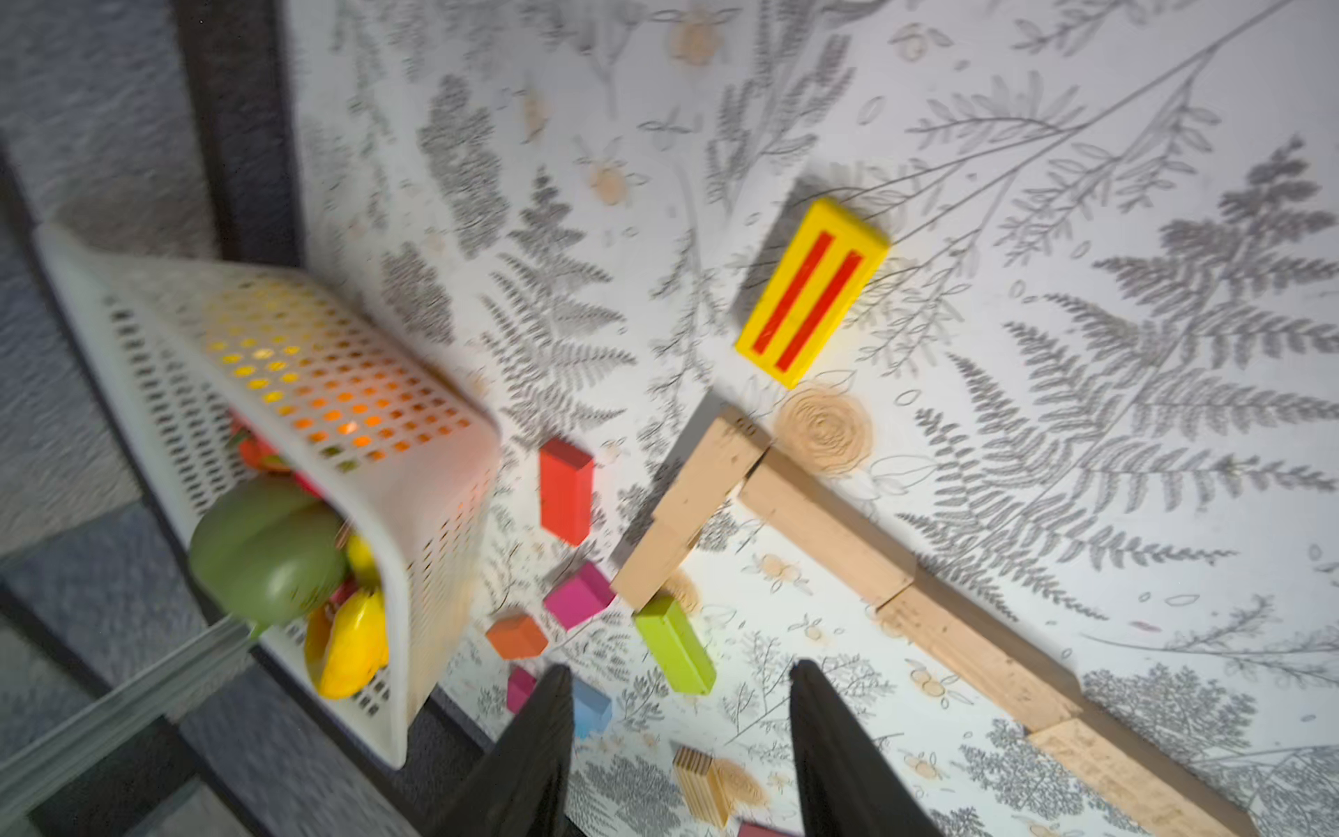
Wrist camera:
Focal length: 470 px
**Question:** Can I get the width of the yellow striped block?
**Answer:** 2.8 cm

